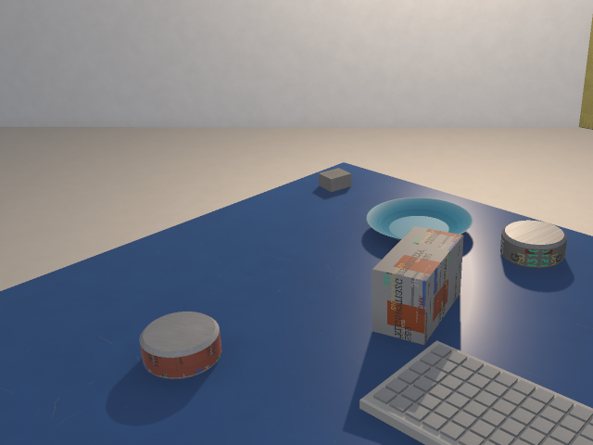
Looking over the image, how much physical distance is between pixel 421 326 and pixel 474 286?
15.1 cm

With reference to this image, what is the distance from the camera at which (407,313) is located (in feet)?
2.469

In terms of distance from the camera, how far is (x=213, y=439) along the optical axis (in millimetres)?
640

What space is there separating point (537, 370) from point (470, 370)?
0.253ft

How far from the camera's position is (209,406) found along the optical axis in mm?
684

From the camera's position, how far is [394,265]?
75.9 centimetres

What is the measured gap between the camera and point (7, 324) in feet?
2.774

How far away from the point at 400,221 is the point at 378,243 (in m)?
0.077

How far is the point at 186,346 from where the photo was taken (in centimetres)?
72.0

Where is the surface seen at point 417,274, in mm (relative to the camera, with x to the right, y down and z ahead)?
(130, 56, 738)

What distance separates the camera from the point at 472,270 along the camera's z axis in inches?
35.69

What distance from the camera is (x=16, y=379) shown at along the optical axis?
742 millimetres

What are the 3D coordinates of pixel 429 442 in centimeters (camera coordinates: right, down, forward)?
(11.8, 19.6, 61.1)

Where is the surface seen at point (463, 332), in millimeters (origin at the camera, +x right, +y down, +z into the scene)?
(190, 125, 776)

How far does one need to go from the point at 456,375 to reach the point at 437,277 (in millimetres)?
121

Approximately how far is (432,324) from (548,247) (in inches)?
8.80

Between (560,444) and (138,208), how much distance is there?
237.6 cm

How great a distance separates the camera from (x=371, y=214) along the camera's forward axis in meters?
1.039
